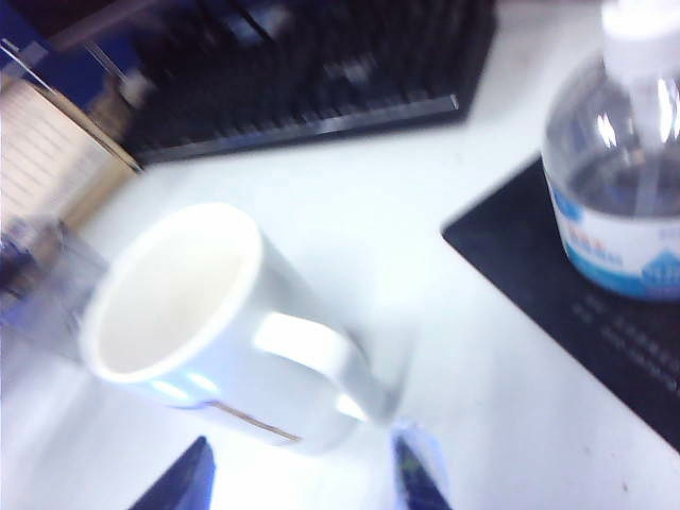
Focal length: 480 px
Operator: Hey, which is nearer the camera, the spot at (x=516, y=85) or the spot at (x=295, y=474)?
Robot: spot at (x=295, y=474)
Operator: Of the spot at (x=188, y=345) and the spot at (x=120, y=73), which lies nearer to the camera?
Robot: spot at (x=188, y=345)
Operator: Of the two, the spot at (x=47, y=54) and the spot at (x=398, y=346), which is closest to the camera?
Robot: spot at (x=398, y=346)
